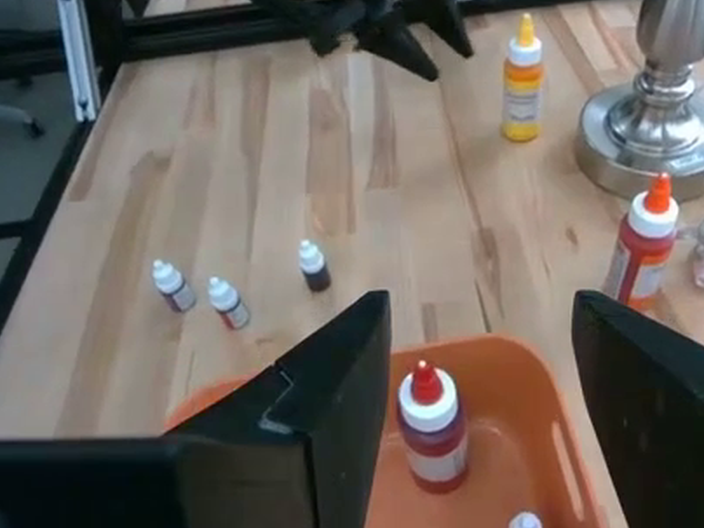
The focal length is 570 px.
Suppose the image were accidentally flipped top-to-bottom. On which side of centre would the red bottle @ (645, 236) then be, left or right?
right
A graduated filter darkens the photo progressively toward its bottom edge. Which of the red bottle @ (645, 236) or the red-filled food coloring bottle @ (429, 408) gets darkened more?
the red-filled food coloring bottle
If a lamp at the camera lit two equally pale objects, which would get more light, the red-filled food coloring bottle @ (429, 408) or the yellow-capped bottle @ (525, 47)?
the red-filled food coloring bottle
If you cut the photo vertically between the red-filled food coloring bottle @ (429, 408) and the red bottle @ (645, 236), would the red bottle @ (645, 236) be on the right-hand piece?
yes
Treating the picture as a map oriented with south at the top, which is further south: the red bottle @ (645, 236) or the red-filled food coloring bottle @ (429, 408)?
the red bottle
